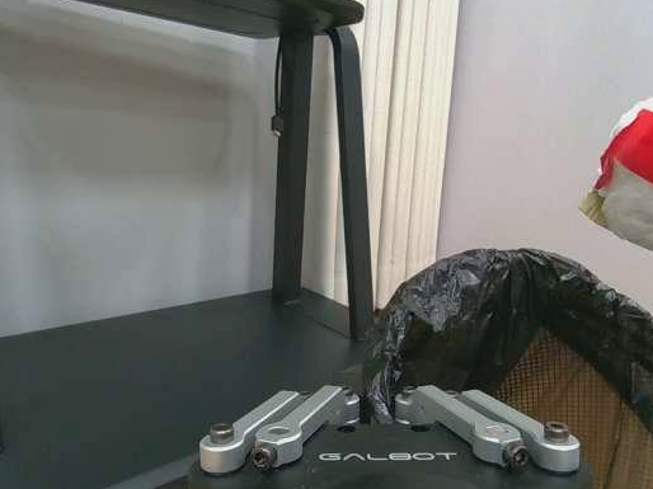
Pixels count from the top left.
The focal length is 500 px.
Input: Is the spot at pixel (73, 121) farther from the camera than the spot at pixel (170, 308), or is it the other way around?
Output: The spot at pixel (170, 308).
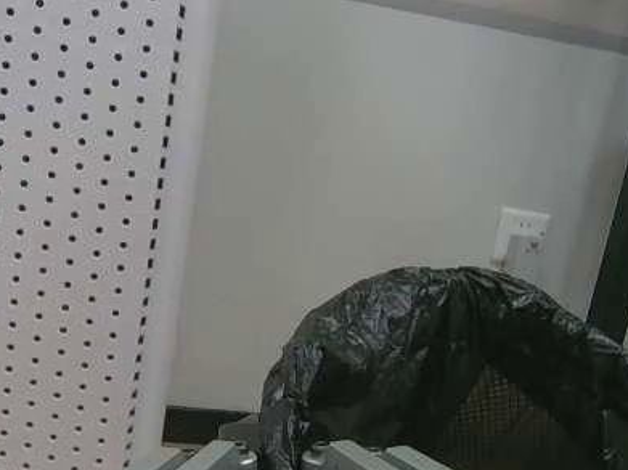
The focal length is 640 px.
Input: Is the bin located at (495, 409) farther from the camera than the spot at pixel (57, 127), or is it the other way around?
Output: The spot at pixel (57, 127).
